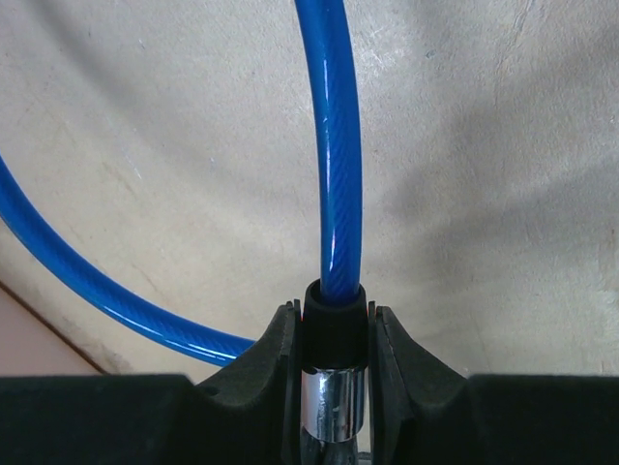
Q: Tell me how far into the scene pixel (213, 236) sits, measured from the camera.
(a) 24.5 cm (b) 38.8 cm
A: a
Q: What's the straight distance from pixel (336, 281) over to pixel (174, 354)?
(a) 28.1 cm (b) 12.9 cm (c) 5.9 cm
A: a
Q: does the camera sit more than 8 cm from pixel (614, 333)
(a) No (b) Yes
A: b
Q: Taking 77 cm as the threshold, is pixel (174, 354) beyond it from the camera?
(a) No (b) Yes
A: a
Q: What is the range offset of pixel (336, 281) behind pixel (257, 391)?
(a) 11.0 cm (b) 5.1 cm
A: b
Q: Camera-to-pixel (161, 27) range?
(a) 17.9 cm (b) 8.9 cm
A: a
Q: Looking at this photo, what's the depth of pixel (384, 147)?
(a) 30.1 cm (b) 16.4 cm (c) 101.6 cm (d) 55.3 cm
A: b
